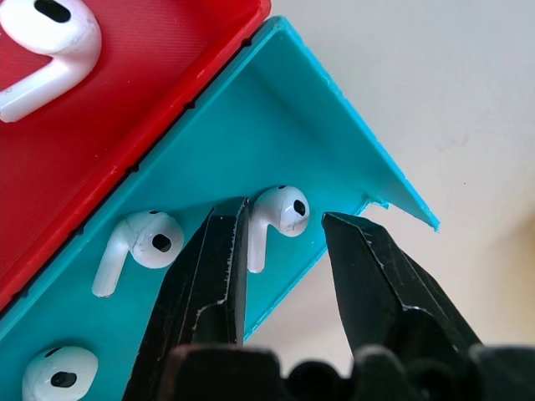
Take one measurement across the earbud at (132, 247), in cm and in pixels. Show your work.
Actual size ≈ 2.4 cm
Edges: (99, 265), (177, 225)
Size in the image = √((177 - 99)² + (265 - 225)²) = 88 px
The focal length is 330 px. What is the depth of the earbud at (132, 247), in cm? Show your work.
Distance from the camera = focal length · actual size / size in the image = 330 · 2.4 / 88 = 9.0 cm
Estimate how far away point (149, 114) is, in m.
0.082
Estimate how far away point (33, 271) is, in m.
0.074
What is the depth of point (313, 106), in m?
0.091
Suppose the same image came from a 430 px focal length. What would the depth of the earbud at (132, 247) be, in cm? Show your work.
Distance from the camera = focal length · actual size / size in the image = 430 · 2.4 / 88 = 11.7 cm
